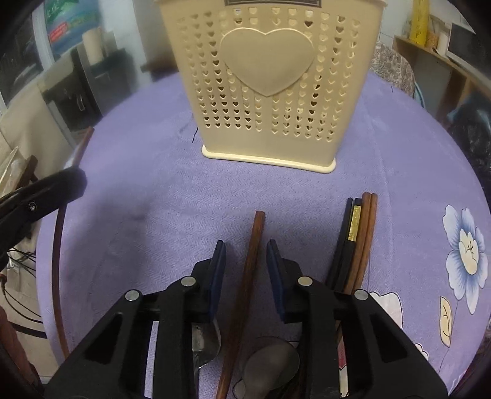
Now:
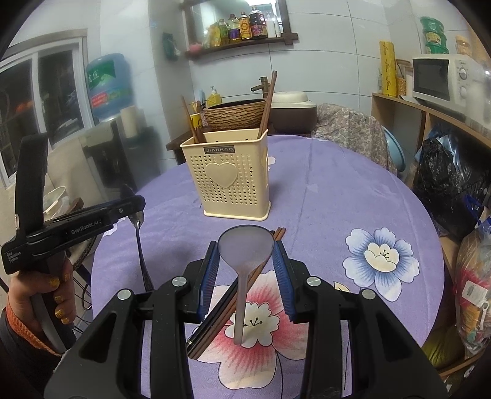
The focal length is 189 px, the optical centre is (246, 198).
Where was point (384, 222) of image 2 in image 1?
[466, 199]
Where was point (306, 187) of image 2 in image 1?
[371, 121]
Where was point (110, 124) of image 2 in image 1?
[70, 53]
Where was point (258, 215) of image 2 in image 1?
[324, 162]
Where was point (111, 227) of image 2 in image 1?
moved
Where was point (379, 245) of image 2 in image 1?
[466, 235]
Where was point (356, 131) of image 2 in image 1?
[386, 67]
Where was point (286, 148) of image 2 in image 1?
hidden
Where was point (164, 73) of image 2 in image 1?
out of view
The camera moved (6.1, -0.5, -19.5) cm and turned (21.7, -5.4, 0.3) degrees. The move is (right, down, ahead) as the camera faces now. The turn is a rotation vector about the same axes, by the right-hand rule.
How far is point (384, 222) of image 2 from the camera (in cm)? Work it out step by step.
Match in image 1: (466, 199)
Lens distortion: too large to triangulate
Depth ≈ 28.2 cm
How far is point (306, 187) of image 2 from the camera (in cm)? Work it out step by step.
Match in image 1: (371, 121)
Lens distortion: too large to triangulate
Depth ≈ 41.4 cm
